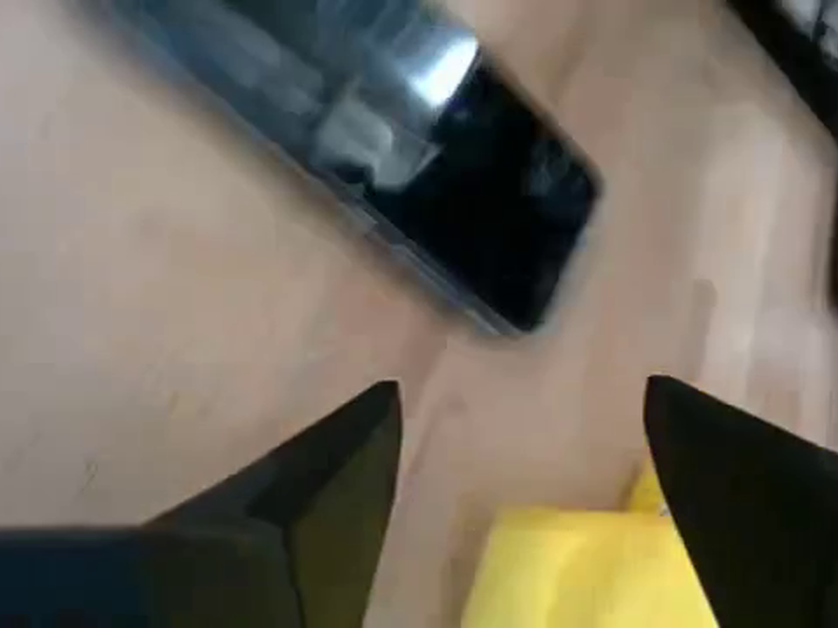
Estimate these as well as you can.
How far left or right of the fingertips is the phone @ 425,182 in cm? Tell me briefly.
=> About 2.5 cm to the left.
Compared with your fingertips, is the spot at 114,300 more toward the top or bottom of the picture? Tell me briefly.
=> The spot at 114,300 is closer to the top edge than the fingertips.
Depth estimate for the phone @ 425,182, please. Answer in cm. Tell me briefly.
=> It's roughly 16.8 cm from the lens.
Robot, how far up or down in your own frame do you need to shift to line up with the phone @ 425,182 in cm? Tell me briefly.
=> Estimate: 3.4 cm up.
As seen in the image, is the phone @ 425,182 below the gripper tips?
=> No.
